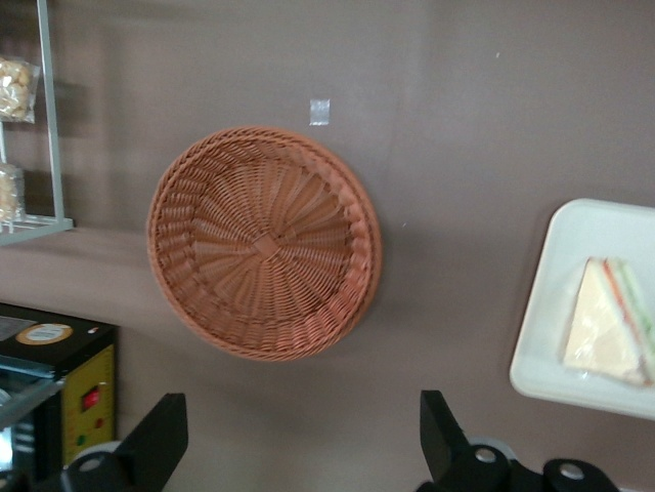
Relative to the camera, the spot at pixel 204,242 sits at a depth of 0.536 m.
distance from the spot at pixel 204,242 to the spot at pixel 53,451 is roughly 0.327 m
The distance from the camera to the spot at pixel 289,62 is 0.481 m.
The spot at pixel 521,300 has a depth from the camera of 0.515 m.
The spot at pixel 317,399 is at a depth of 0.588 m.
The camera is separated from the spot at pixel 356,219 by 0.472 m.
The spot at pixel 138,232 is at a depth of 0.559 m.
